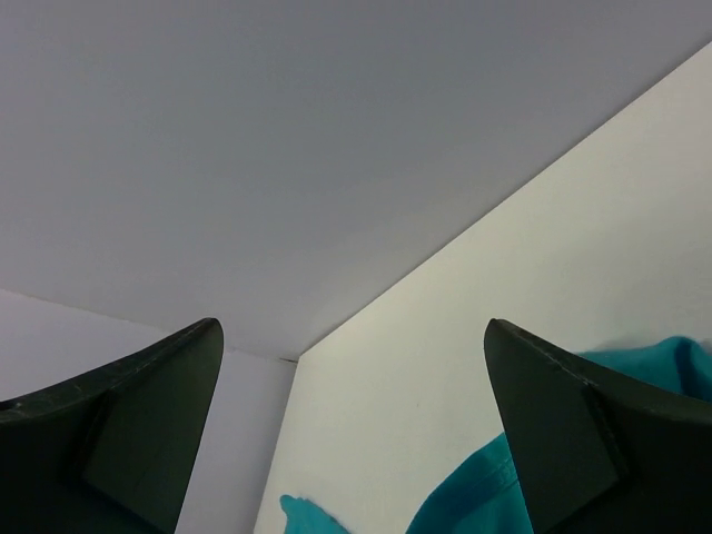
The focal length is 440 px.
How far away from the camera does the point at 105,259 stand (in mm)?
508

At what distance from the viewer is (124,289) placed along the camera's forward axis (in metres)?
0.60

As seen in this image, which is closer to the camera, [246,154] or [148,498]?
[148,498]

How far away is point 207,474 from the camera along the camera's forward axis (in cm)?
75.8

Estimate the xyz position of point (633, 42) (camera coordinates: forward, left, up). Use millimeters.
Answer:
(155, -100, 80)

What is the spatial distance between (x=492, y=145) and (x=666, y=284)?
11.6 centimetres

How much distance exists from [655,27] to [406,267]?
0.23 m

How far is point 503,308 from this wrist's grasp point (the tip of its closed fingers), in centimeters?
9.0

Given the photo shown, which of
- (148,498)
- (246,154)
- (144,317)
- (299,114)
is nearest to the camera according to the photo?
(148,498)

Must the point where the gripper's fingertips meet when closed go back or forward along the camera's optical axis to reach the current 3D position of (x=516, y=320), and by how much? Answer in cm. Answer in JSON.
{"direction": "forward", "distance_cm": 3.9}

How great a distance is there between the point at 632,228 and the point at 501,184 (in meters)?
0.10

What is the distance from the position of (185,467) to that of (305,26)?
0.539 feet

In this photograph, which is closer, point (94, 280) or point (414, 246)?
point (414, 246)

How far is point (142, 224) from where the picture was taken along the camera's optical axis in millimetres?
393

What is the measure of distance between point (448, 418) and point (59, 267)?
0.57 m

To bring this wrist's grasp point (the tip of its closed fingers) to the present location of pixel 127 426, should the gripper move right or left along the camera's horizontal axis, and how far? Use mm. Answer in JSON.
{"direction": "left", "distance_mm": 43}

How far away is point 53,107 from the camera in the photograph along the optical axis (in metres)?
0.26

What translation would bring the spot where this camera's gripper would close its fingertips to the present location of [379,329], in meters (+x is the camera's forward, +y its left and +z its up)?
(0.223, -0.025, -0.036)

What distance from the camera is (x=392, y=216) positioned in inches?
11.88

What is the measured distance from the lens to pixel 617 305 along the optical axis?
0.14 metres

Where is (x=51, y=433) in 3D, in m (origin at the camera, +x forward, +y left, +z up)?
(0.067, 0.047, -0.026)

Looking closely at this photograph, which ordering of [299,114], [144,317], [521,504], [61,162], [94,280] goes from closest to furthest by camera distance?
[521,504] < [299,114] < [61,162] < [94,280] < [144,317]

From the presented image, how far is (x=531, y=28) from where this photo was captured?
6.25 inches

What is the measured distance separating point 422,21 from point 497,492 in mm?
183

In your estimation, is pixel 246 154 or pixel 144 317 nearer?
pixel 246 154

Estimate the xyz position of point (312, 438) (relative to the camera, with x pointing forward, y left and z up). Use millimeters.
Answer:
(484, 46, -192)

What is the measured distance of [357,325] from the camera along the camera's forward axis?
0.45 metres
